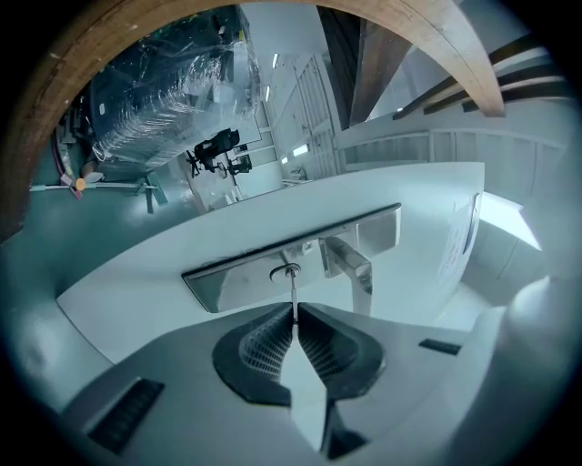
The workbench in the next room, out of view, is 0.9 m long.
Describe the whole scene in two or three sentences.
A gripper with dark, ribbed fingers reaches toward a shiny metal plate on a white door, with a thin metal piece extending to the plate's lock. A metal lever handle sticks out from the same plate. In the background are a large bundle wrapped in clear plastic, some black equipment and a curved wooden piece along the top.

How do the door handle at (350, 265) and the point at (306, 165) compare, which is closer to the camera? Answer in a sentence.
The door handle at (350, 265) is closest.

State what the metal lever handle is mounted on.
The shiny metal plate

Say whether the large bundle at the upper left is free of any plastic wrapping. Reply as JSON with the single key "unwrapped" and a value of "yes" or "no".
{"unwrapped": "no"}

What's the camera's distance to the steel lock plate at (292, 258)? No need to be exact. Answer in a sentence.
It's roughly 17 centimeters from the lens.

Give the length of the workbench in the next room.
The workbench in the next room is 0.9 m long.

